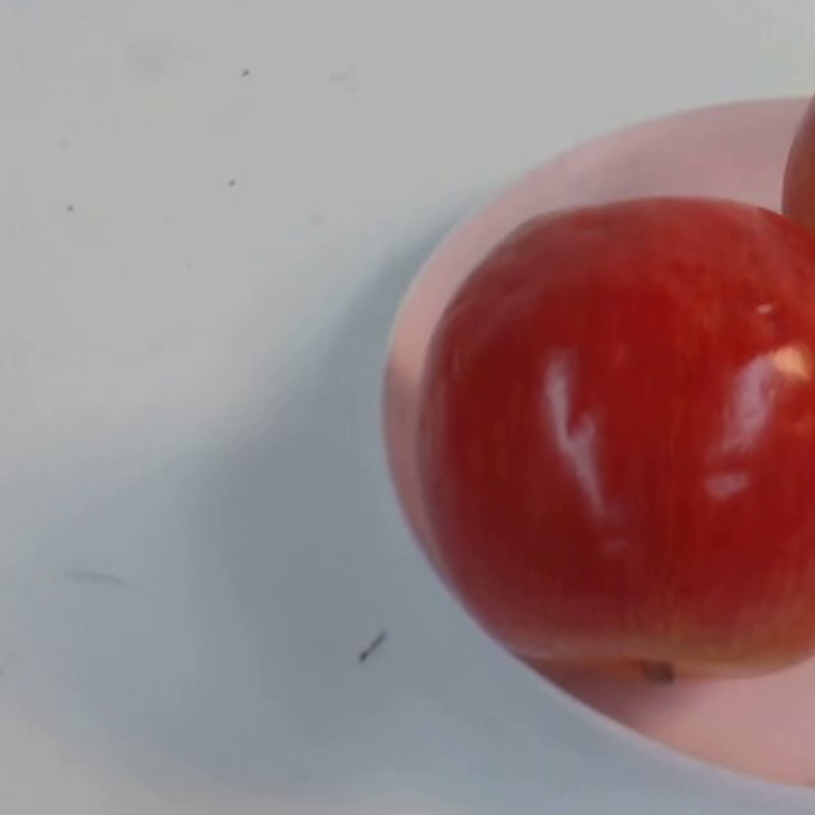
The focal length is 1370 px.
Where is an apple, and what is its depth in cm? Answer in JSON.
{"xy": [662, 430], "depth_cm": 19.1}
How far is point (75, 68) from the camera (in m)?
0.396
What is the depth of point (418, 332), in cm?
29.1
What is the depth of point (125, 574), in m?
0.265
